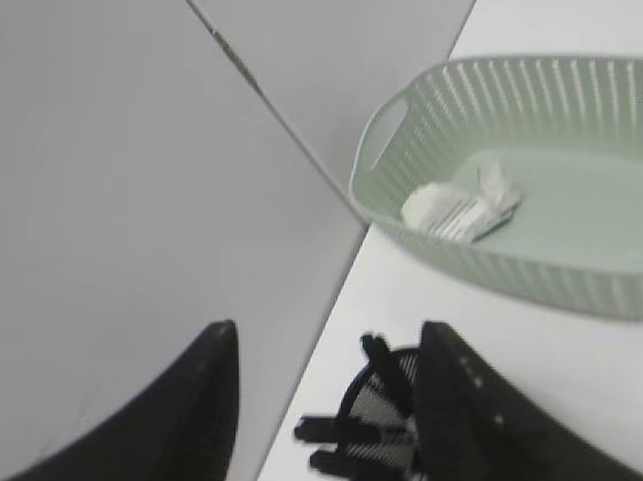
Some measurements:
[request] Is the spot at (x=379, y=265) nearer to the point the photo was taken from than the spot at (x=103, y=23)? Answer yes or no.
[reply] no
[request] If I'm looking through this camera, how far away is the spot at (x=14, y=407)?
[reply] roughly 26.9 cm
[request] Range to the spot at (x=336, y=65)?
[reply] roughly 42.5 cm
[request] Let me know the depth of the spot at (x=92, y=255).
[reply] roughly 28.9 cm
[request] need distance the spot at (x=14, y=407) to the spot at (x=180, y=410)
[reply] roughly 22.9 cm
